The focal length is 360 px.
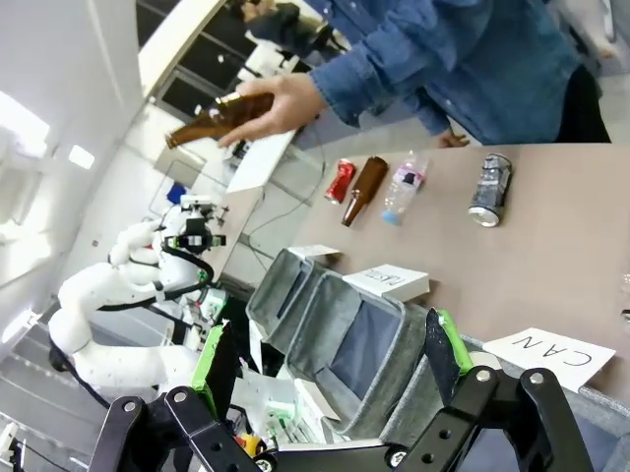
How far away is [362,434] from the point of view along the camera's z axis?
473 mm

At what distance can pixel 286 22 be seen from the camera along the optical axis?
2387 mm

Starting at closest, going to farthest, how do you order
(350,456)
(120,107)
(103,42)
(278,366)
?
(350,456) → (278,366) → (103,42) → (120,107)

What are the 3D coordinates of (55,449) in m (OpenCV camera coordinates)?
(-2.256, 1.803, 2.137)

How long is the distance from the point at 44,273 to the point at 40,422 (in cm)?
215.3

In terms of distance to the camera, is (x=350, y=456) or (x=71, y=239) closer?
(x=350, y=456)

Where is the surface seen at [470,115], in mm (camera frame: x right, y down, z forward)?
(291, -239, 604)

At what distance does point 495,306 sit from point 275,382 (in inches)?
28.64

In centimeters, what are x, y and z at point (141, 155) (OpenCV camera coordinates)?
(-251.0, -125.6, 467.6)

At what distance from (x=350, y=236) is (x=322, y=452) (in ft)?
2.735

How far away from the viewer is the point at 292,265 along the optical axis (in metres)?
1.044

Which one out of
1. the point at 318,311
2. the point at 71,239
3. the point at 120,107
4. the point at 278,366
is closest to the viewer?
the point at 318,311

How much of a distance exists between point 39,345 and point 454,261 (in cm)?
468.5

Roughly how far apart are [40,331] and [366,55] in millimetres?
5012

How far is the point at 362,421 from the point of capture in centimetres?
46.8

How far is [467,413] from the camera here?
84 mm

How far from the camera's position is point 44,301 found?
406.9 cm

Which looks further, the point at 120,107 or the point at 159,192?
the point at 159,192

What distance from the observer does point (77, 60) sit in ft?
7.131

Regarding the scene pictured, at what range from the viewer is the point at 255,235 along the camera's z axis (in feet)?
8.568

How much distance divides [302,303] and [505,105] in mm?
572

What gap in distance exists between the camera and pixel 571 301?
1.192ft

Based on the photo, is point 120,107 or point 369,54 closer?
point 369,54
